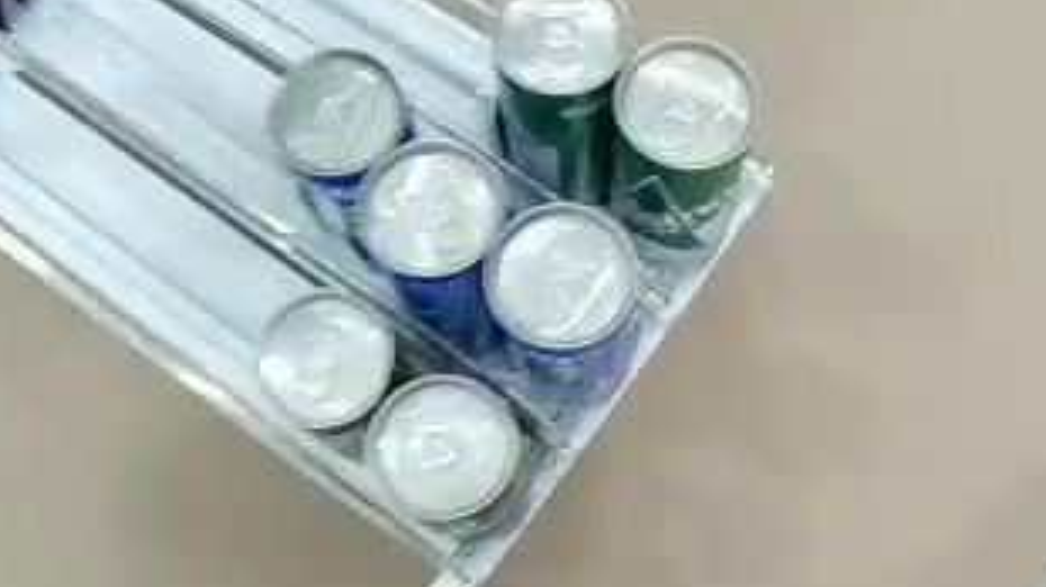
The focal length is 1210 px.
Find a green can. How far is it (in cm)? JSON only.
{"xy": [565, 25], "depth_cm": 42.2}
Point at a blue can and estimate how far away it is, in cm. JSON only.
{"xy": [430, 197], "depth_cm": 42.2}
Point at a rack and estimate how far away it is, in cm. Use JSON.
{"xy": [102, 146], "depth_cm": 59.9}
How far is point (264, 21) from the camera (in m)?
0.591
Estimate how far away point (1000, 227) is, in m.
0.522
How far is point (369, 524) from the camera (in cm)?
55.6
